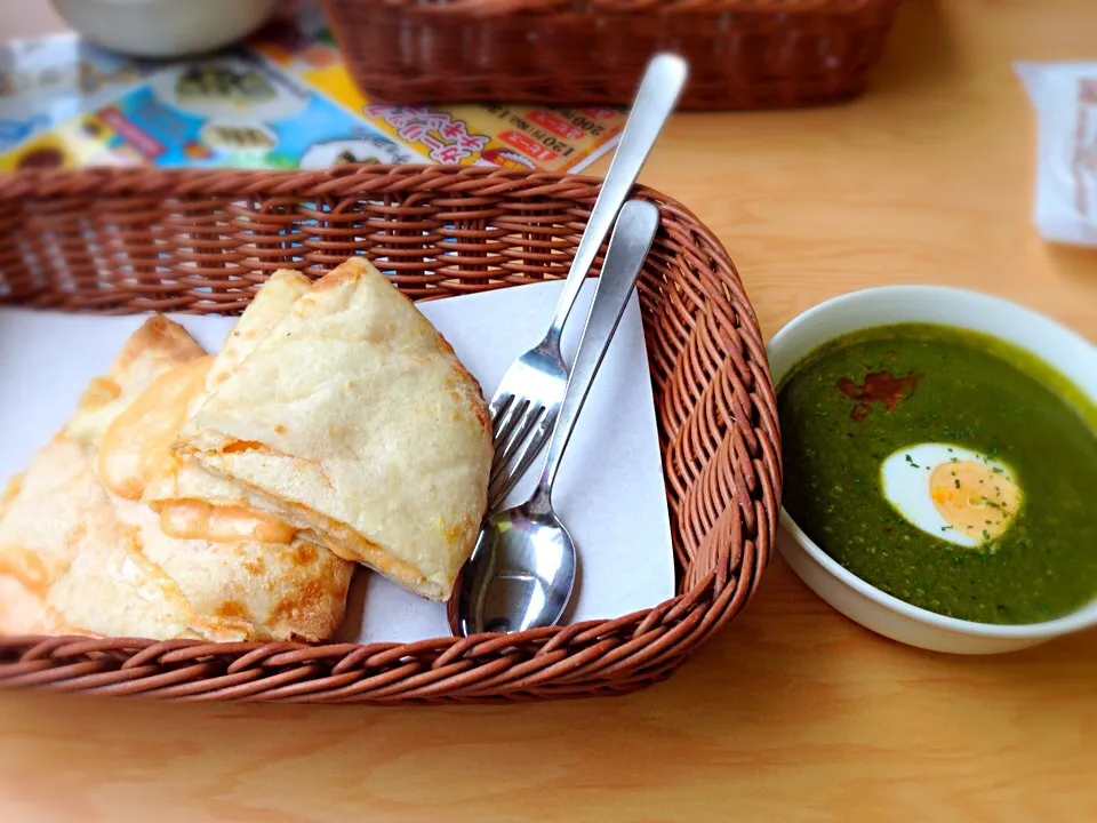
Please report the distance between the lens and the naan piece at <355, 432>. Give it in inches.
15.1 in
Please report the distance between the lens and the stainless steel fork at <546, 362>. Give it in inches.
17.0 in
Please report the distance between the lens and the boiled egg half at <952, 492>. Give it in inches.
16.0 in
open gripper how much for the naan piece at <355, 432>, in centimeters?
10.9 cm
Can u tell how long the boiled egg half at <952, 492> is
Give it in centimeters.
5.0 cm
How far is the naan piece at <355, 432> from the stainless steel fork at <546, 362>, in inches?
3.3 in
